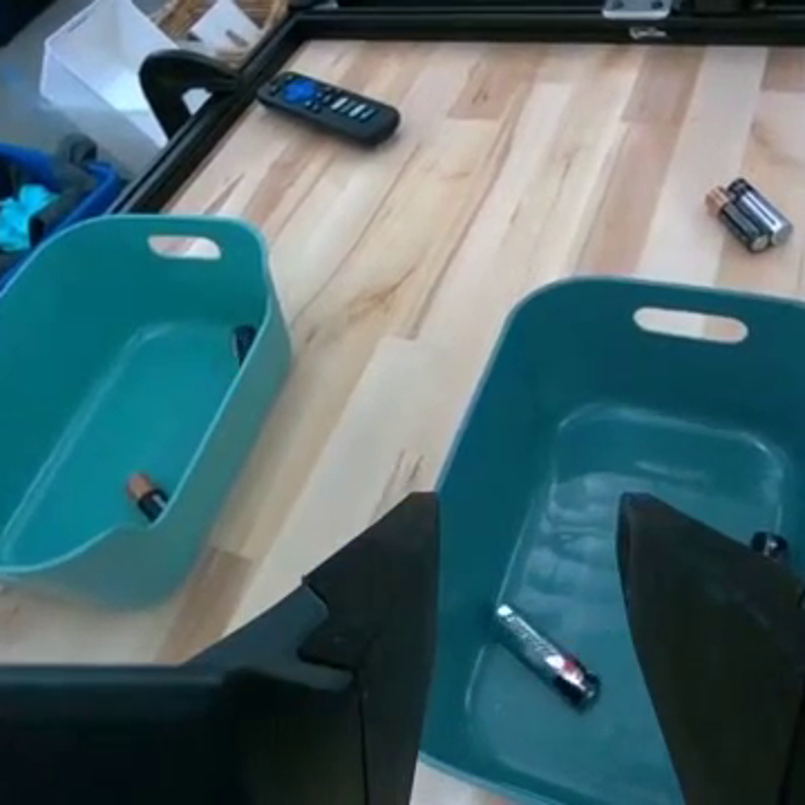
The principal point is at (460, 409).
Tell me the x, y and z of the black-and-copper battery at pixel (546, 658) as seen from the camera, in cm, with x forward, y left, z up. (29.1, -3.4, -10.0)
